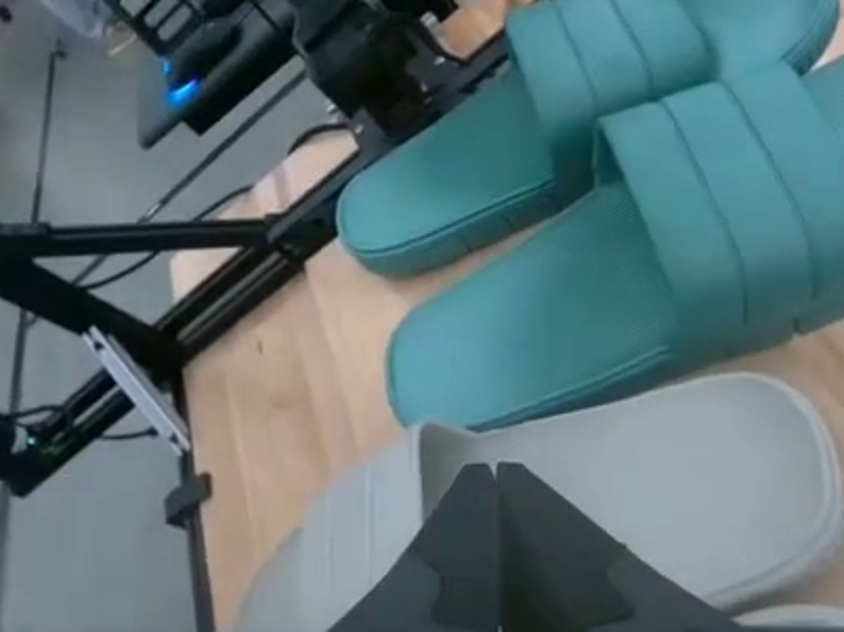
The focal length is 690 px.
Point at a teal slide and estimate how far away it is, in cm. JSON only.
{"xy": [790, 183], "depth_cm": 23.1}
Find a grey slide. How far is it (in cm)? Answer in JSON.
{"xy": [698, 467], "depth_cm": 24.1}
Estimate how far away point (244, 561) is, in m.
0.58
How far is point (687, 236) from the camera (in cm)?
23.4
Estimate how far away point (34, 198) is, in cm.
374.5
